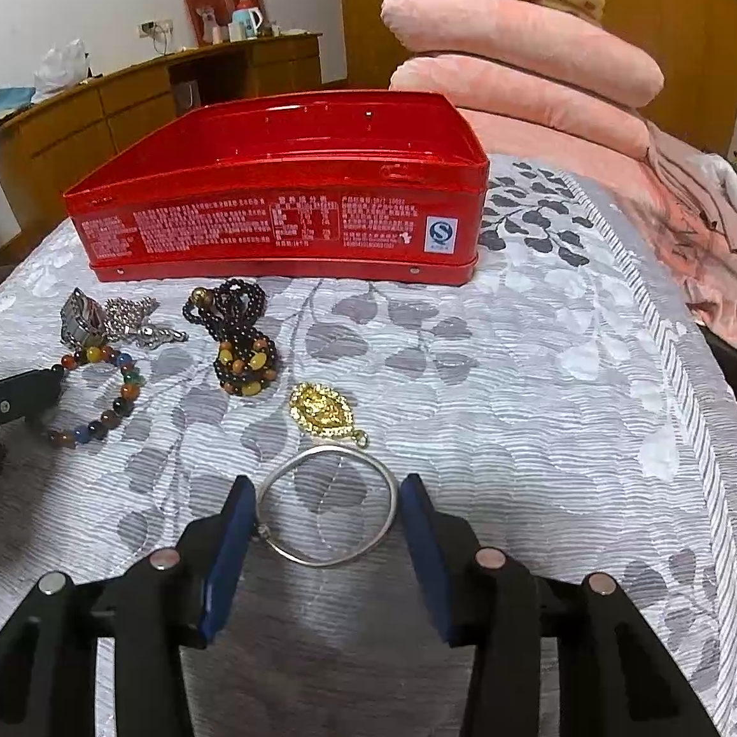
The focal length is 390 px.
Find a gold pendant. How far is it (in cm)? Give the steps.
Pixel: (321, 411)
Endpoints: (324, 437), (336, 391)
Apparent span = sqrt((336 - 324)^2 + (437 - 391)^2) = 48 px
Real span ≈ 1.9 cm
Distance from the camera = focal length * real span / apparent span = 390 * 1.9 / 48 = 15.4 cm
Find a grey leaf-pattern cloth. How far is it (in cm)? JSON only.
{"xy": [554, 396], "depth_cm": 14.7}
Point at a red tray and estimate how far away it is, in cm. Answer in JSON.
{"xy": [324, 184], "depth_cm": 16.2}
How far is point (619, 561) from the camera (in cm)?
10.1
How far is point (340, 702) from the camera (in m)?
0.09
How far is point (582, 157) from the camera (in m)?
0.53
